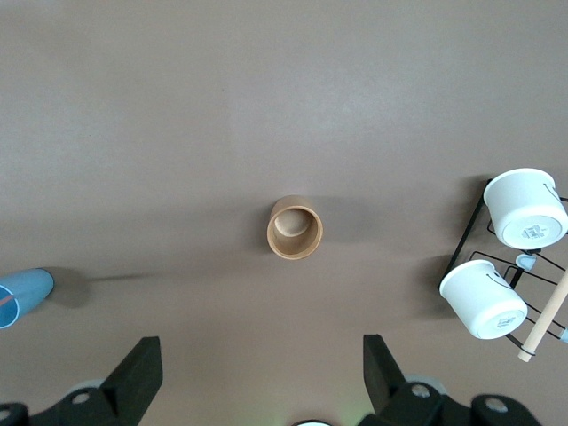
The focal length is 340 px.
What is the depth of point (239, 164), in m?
0.606
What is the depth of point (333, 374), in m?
0.683
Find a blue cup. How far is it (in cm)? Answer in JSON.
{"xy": [23, 297], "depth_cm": 55.5}
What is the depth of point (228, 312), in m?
0.659
